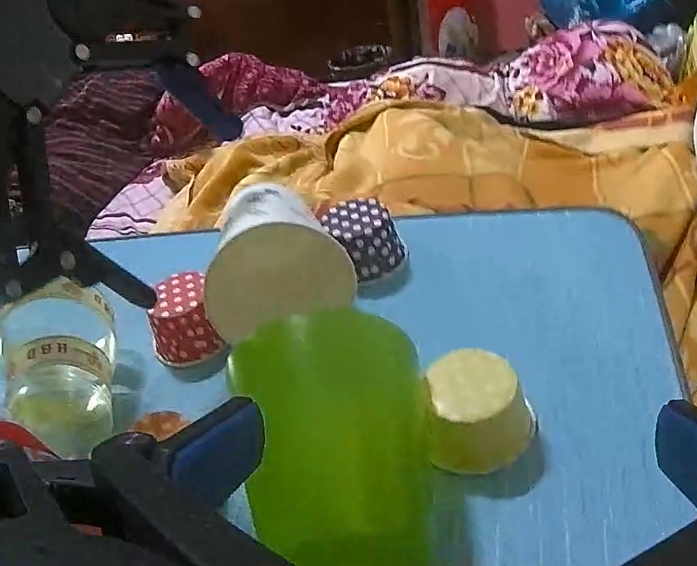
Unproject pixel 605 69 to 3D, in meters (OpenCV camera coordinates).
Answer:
(0.442, -0.379, 0.968)

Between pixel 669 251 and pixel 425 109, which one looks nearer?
pixel 669 251

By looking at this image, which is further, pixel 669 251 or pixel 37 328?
pixel 669 251

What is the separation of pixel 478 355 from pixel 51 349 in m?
0.195

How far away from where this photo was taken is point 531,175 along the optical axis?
90.3 cm

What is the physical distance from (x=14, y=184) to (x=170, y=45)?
104 millimetres

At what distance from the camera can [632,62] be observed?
3.134ft

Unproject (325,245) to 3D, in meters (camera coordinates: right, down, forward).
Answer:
(-0.011, -0.017, 0.284)

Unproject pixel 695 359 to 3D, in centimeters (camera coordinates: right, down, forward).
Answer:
(35.0, 8.2, 55.4)

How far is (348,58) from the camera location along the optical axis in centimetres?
240.5

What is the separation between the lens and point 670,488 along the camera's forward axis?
203 mm

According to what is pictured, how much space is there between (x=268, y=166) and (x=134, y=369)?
77.5 cm

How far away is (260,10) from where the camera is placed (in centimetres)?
240.2

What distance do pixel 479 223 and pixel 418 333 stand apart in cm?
9.4

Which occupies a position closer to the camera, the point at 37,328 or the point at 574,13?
the point at 37,328

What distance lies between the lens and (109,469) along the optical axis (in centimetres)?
8.4

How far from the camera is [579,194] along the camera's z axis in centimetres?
84.9

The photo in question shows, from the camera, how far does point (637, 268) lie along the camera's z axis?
0.996 feet

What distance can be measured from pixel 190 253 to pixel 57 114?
1020 mm

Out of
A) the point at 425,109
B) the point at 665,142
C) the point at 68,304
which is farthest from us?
the point at 425,109

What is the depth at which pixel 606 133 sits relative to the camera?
0.938m

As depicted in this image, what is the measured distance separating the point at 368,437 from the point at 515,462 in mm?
77

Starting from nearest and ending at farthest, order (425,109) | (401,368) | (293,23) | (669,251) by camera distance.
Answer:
1. (401,368)
2. (669,251)
3. (425,109)
4. (293,23)
